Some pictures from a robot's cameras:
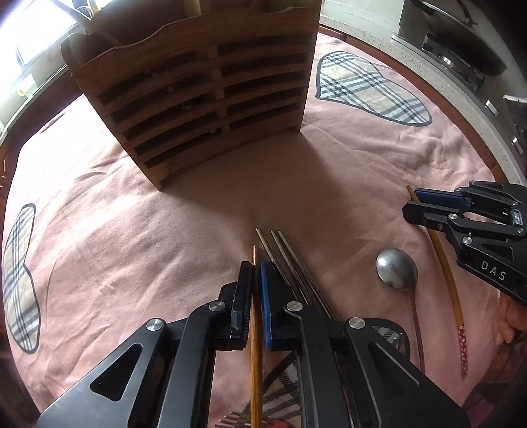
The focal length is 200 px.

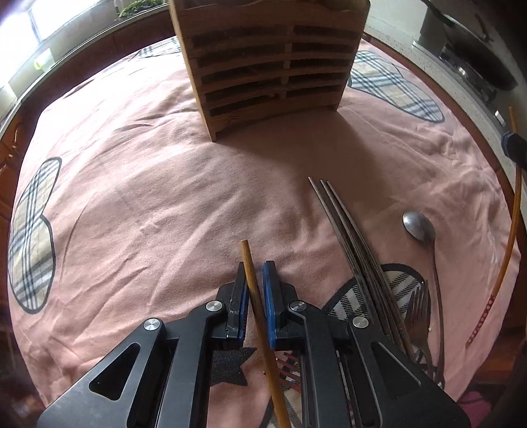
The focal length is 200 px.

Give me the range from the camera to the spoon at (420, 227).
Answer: 0.132 meters.
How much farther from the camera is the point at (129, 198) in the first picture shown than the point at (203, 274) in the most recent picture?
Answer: 0.025 meters.
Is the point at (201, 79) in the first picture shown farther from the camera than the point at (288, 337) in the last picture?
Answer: Yes.
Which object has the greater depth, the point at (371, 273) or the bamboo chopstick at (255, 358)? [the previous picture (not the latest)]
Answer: The point at (371, 273).
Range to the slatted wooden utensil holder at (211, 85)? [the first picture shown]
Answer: 0.102 meters.
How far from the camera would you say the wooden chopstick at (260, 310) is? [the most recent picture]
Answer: 0.102 meters.
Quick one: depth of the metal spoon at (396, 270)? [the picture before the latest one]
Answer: 0.116 meters.
